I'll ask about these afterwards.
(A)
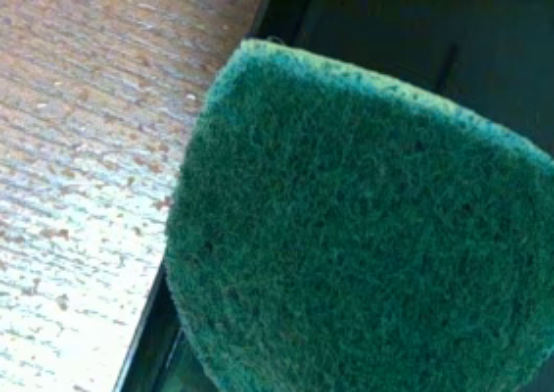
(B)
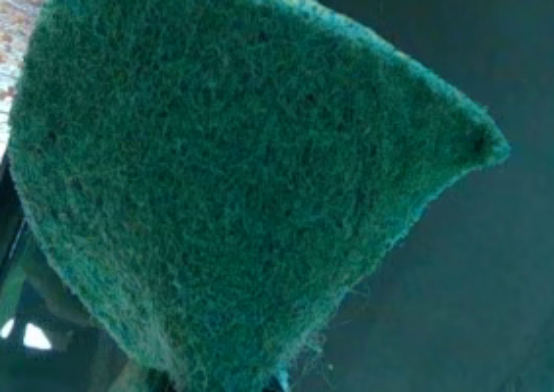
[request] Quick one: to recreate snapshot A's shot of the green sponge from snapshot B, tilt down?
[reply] no
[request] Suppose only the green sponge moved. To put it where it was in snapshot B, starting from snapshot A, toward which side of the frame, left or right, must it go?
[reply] left
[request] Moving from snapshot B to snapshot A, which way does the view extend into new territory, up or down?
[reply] up
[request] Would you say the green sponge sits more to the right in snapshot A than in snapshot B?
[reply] yes
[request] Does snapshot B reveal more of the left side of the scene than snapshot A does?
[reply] no
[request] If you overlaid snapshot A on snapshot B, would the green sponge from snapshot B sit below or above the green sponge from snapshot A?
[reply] above
